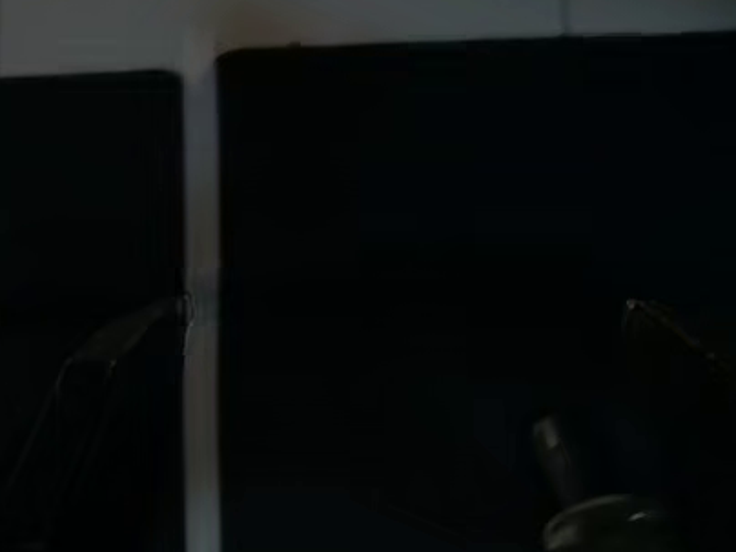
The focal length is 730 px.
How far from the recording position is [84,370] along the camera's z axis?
0.261ft

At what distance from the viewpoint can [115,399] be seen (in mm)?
79

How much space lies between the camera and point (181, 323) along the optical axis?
105 millimetres

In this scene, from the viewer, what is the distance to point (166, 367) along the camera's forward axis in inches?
3.74
